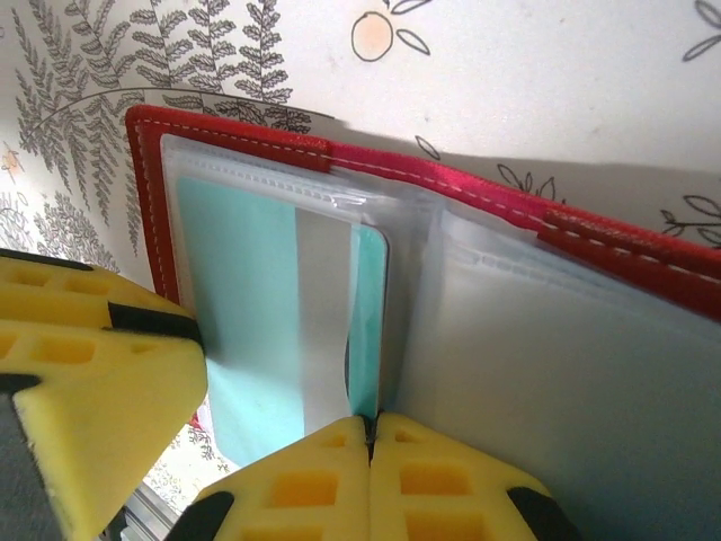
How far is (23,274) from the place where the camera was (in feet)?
0.352

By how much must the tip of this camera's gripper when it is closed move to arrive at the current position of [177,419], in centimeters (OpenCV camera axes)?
(-4.4, -0.2, 0.6)

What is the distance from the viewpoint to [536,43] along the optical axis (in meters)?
0.061

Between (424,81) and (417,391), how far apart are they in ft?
0.188

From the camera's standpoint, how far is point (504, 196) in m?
0.068

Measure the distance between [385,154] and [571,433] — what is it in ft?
0.182

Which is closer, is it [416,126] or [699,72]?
[699,72]

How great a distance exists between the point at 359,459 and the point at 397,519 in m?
0.016

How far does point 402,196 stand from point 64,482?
0.076 meters

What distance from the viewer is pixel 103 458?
81 mm

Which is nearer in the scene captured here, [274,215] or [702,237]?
[702,237]

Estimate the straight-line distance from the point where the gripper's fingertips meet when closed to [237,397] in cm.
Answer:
4.8

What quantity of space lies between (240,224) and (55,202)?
0.126 meters

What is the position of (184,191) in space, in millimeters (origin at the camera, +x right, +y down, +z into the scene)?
(-43, -19, 105)

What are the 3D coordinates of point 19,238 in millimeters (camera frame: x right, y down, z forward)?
(-171, -16, 216)

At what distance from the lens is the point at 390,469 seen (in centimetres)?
6.8

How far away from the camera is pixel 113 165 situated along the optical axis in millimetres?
140

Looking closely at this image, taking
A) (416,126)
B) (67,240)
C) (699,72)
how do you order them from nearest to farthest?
1. (699,72)
2. (416,126)
3. (67,240)

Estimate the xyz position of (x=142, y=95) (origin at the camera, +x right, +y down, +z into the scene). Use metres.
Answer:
(-0.061, -0.048, 0.119)

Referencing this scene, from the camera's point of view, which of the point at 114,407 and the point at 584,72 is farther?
the point at 114,407

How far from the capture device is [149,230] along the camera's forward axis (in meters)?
0.122

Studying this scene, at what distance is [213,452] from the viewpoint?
0.163 meters

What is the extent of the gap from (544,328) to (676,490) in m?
0.030

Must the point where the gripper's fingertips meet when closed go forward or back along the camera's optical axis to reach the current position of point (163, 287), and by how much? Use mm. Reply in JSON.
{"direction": "forward", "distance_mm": 35}

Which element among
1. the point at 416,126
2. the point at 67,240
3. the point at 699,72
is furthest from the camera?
the point at 67,240

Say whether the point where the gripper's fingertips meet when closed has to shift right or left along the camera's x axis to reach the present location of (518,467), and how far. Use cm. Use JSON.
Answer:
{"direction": "right", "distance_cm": 2.6}

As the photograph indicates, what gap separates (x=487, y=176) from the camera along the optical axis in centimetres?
7.1
